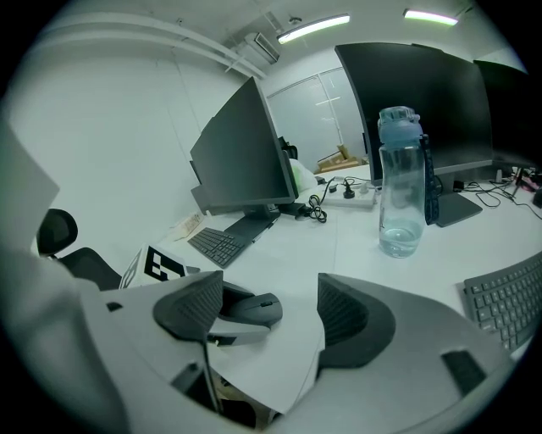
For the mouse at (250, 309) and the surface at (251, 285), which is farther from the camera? the surface at (251, 285)
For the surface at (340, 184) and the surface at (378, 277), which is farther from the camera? the surface at (340, 184)
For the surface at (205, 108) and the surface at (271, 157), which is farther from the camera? the surface at (205, 108)
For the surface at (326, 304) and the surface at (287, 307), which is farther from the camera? the surface at (287, 307)
